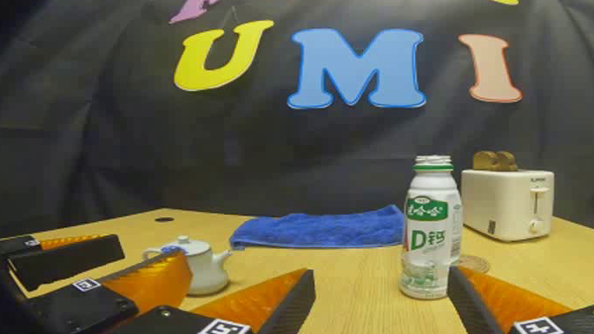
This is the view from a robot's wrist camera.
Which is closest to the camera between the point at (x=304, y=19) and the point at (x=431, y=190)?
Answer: the point at (x=431, y=190)
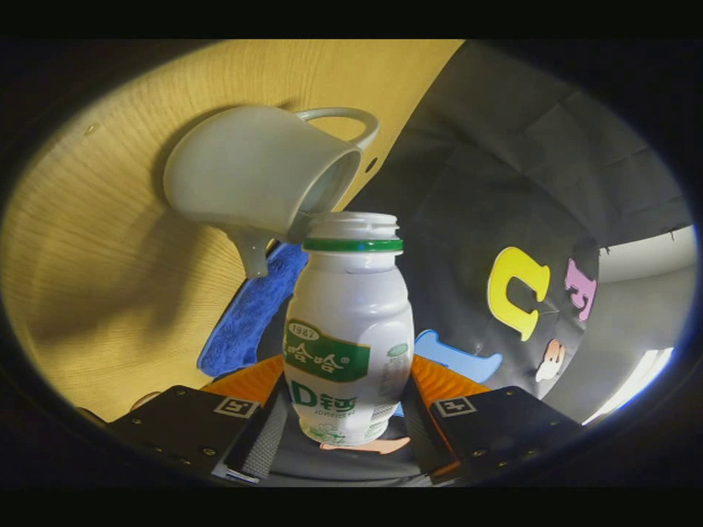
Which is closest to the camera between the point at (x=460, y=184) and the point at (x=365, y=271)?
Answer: the point at (x=365, y=271)
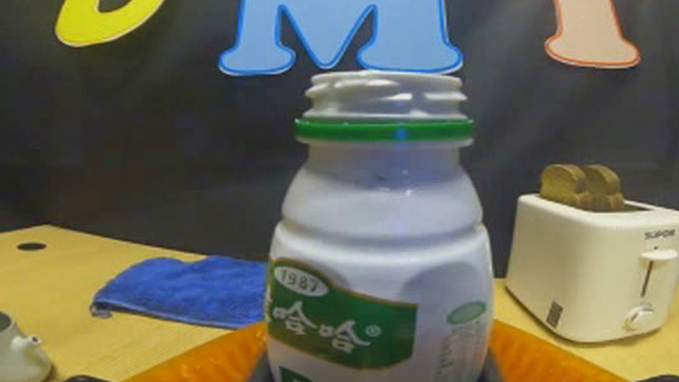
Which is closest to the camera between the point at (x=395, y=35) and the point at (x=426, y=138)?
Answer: the point at (x=426, y=138)
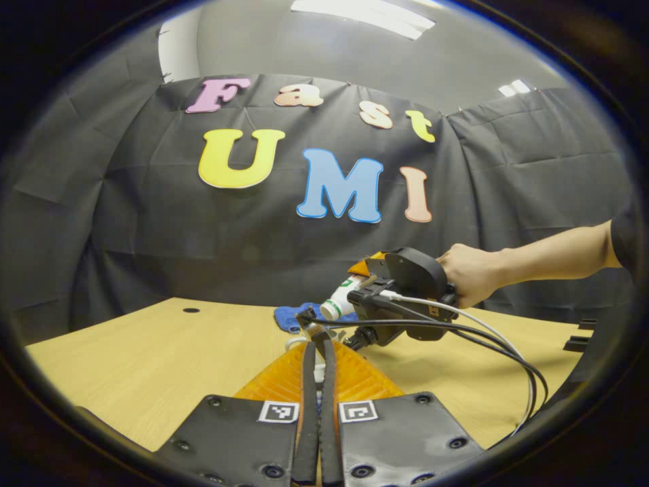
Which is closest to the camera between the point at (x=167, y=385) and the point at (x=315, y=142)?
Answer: the point at (x=167, y=385)
